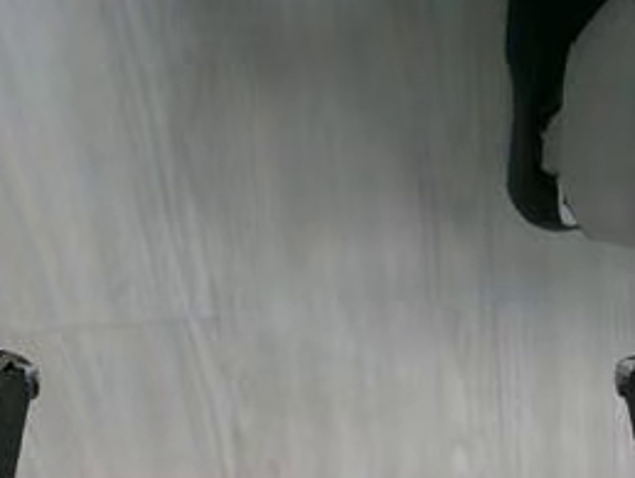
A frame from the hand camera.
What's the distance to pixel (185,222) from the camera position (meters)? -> 0.634 m
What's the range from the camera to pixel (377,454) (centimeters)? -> 68.9 cm
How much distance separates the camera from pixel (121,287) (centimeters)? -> 65.3 cm
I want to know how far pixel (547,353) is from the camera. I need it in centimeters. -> 65.3 cm
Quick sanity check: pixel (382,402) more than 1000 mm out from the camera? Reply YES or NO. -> NO
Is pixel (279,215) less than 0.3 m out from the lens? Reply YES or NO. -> NO
